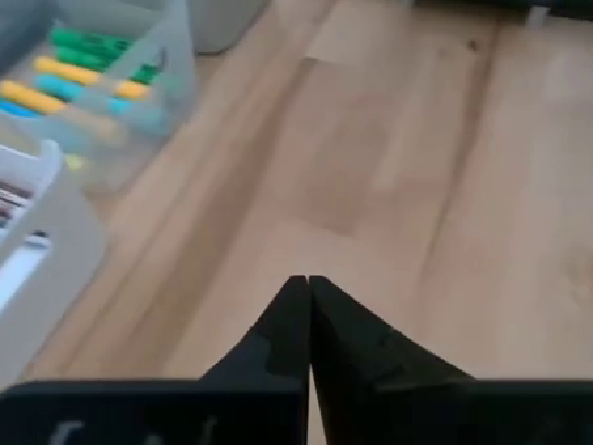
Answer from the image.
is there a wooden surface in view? yes, there is
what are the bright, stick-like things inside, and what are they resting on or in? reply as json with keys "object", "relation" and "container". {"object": "colorful sticks", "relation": "in", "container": "clear plastic bin"}
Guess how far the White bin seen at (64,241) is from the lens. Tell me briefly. About 8.7in.
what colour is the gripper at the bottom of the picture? black
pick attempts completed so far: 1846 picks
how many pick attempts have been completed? 1846 picks
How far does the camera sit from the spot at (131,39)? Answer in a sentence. The depth is 13.6in.
